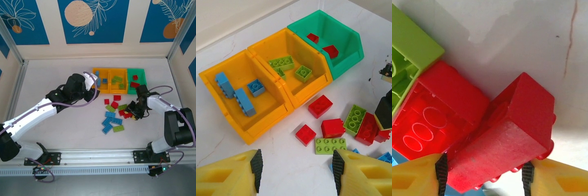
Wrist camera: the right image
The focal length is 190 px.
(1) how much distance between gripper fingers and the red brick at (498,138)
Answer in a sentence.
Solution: The red brick at (498,138) sits 31 millimeters from the gripper's fingertips.
